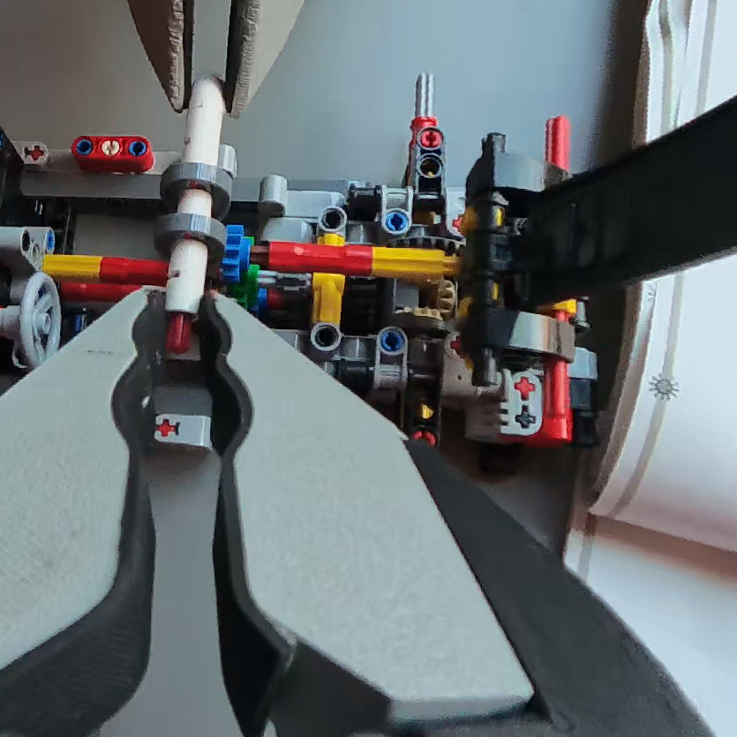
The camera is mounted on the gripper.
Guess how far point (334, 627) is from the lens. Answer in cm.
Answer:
Approximately 7.2 centimeters.
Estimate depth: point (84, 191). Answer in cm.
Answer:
Approximately 19.2 centimeters.
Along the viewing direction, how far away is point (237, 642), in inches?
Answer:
Approximately 2.9 inches.
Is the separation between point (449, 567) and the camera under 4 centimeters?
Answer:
No.
